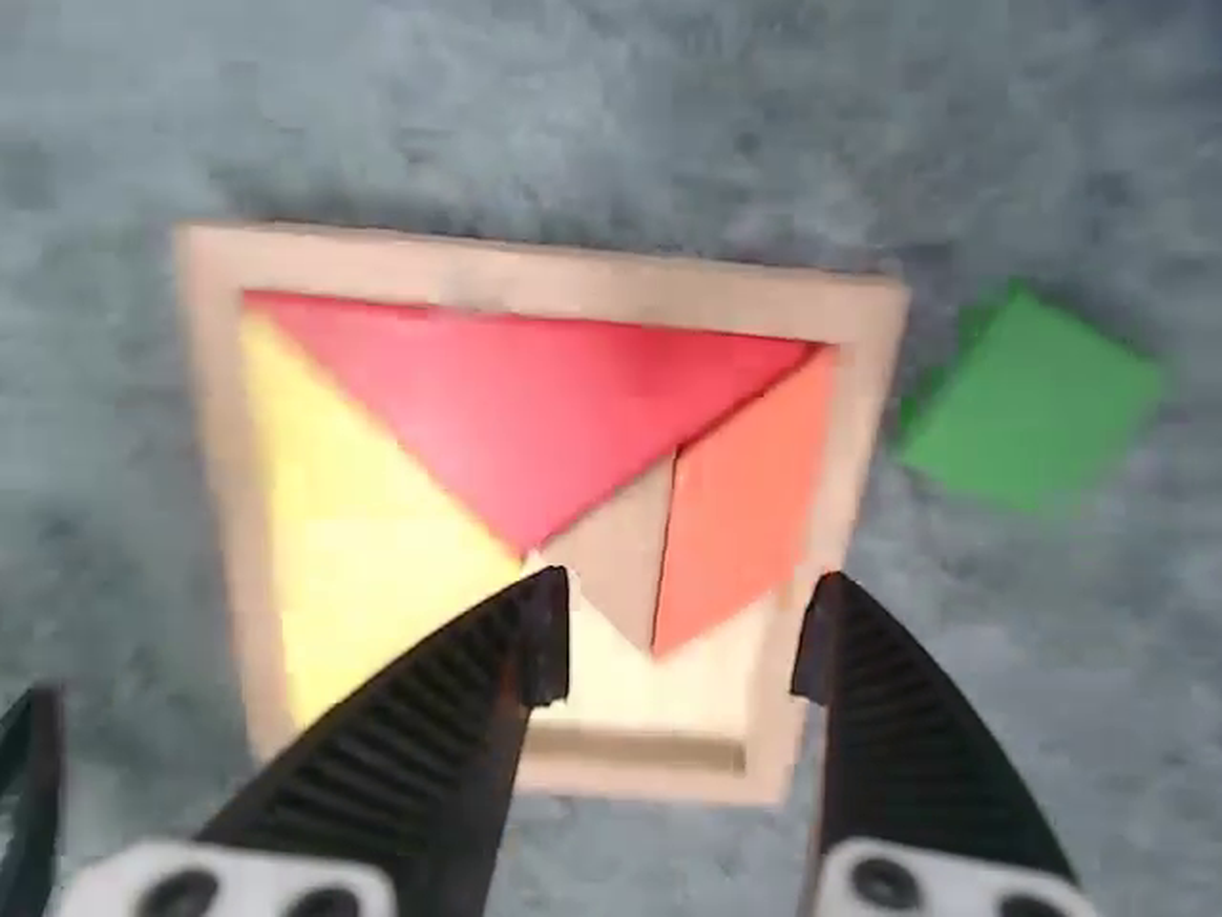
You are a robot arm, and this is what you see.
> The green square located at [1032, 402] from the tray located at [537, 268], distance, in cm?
I'd say 8.7 centimeters.
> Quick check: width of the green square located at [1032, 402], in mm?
35 millimeters, roughly.
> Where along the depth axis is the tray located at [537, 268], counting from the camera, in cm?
Its depth is about 14.4 centimeters.
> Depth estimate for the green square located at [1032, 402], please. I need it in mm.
Roughly 148 millimeters from the viewpoint.
